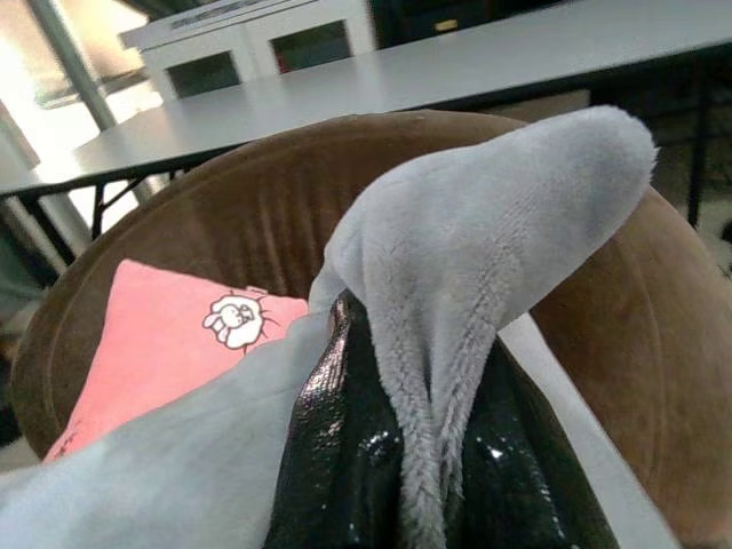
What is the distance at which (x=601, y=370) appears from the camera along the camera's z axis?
0.433 meters

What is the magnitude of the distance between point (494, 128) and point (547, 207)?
0.571 m

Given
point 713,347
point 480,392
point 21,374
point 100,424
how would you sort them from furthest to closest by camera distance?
point 21,374 → point 100,424 → point 713,347 → point 480,392

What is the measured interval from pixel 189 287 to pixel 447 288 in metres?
0.588

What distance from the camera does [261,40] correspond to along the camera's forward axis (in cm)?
129.9

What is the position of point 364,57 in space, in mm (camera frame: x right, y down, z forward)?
(-4, -565, 1226)

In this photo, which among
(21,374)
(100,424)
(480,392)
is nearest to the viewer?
(480,392)

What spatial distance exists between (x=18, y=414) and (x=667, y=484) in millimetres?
753

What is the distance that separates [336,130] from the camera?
686 mm

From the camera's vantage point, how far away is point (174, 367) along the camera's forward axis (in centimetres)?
52.5

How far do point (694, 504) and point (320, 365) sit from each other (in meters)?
0.482

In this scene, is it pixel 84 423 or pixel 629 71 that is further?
pixel 629 71

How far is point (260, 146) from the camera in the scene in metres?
0.720

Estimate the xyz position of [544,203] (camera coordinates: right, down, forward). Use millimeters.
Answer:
(27, -10, 69)

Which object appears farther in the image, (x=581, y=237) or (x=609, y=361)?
(x=609, y=361)

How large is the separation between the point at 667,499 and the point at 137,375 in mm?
545

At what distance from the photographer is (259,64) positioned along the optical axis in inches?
52.77

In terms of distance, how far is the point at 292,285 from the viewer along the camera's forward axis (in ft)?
2.263

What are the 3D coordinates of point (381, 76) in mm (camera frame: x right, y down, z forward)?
(33, -406, 963)

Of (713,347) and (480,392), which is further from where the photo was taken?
(713,347)

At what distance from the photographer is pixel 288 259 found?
2.251ft

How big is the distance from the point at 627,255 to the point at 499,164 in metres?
0.421

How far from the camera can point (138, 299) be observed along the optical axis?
0.596m
